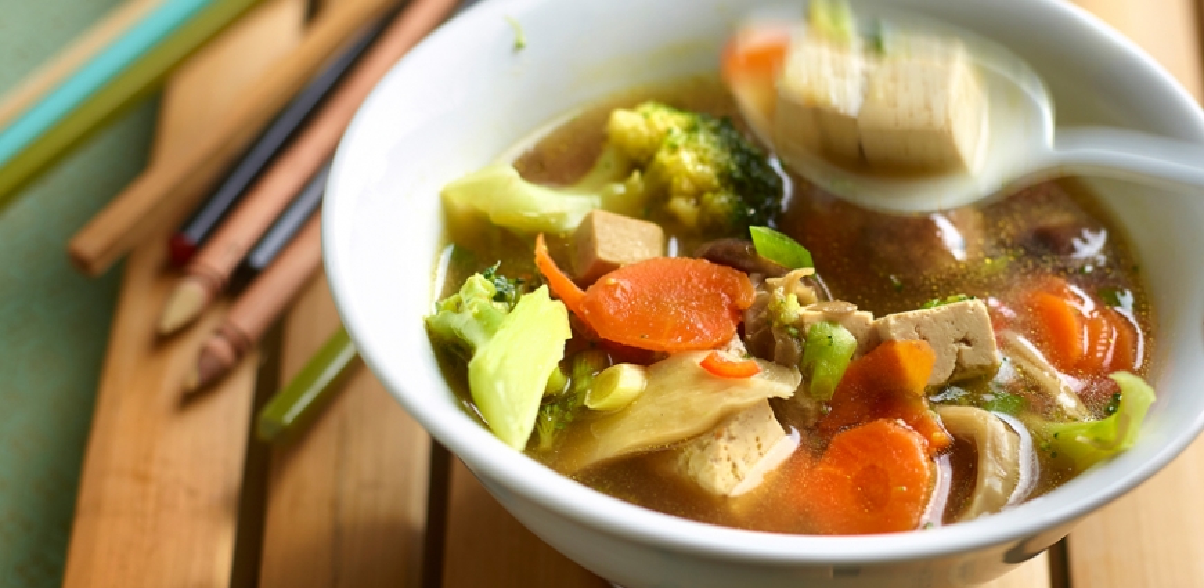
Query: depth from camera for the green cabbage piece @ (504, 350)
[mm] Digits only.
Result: 239
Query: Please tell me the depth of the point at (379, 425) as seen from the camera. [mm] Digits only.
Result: 289
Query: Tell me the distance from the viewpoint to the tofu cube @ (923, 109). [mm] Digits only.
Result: 268
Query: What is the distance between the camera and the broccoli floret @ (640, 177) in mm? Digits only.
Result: 288
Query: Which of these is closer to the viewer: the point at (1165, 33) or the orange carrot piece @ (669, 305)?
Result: orange carrot piece @ (669, 305)
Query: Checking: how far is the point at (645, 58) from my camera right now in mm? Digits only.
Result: 304
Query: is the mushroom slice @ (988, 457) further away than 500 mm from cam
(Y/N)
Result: N
